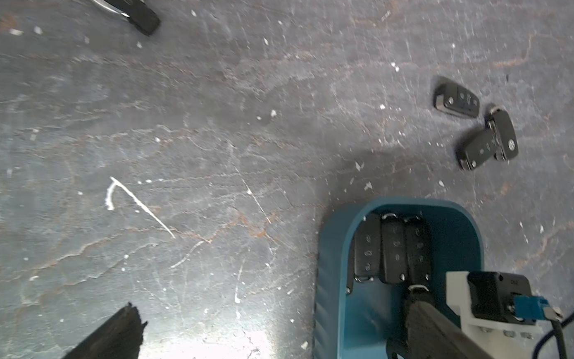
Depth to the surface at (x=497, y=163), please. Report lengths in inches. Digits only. 15.9
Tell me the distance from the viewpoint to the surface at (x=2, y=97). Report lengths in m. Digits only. 0.198
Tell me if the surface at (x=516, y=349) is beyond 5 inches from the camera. Yes.
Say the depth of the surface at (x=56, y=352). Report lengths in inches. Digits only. 8.2
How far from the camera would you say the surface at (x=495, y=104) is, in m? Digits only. 0.405
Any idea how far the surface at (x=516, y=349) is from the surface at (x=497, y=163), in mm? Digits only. 274
